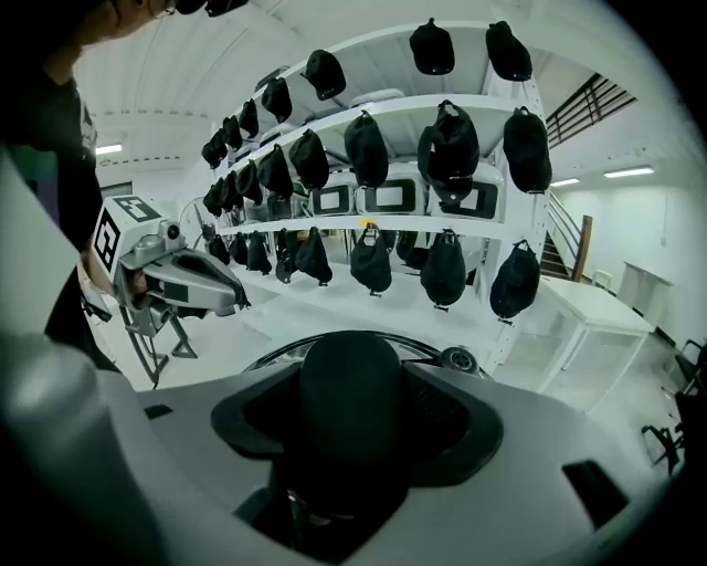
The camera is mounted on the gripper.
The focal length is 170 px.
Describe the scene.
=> A fisheye view shows a bright white room with a white shelving rack holding rows of black, cap-like items. A person in dark clothing is at the left beside a grey gripper-like device, and grey robot or machine parts fill the foreground. On the right are a white table, some dark chairs and a staircase with a railing.
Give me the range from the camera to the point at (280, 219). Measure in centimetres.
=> 99.8 centimetres or so.
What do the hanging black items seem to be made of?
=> They seem to be made of dark fabric.
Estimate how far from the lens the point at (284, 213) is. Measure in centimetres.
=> Roughly 96.7 centimetres from the viewpoint.
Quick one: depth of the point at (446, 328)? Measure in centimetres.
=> Maybe 61.4 centimetres.
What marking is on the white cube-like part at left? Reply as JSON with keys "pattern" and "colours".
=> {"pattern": "blocky square fiducial-style markers", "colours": ["black", "white"]}
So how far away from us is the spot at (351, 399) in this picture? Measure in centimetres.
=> Roughly 7.8 centimetres from the viewpoint.
